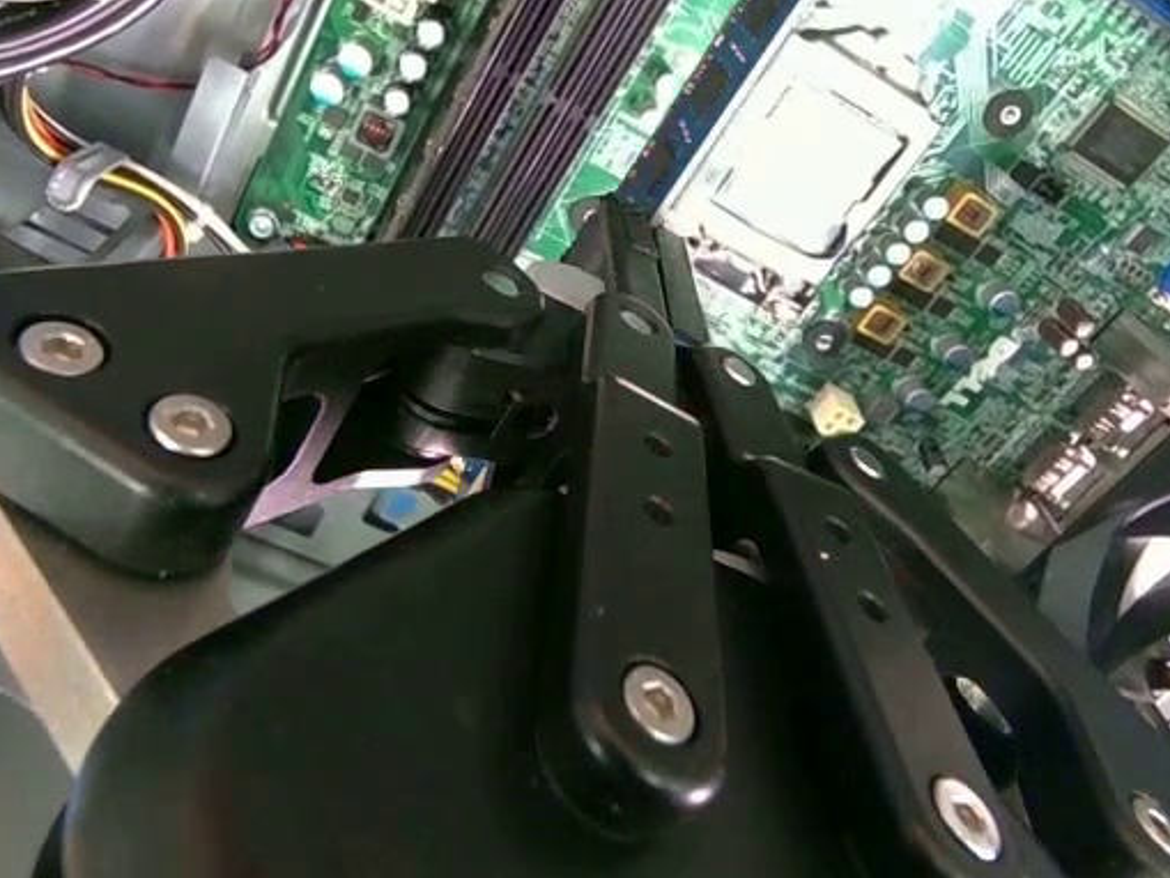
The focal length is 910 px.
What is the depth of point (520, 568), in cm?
7.9
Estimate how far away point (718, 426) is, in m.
0.112
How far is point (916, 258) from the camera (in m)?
0.235
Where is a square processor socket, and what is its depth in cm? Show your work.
Position in the image: (830, 127)
Edge pixels: (742, 255), (883, 50)
Apparent size = sqrt((883 - 742)^2 + (255 - 50)^2) = 249 px
Physical size ≈ 5.9 cm
Depth = focal length * physical size / apparent size = 910 * 5.9 / 249 = 21.6 cm
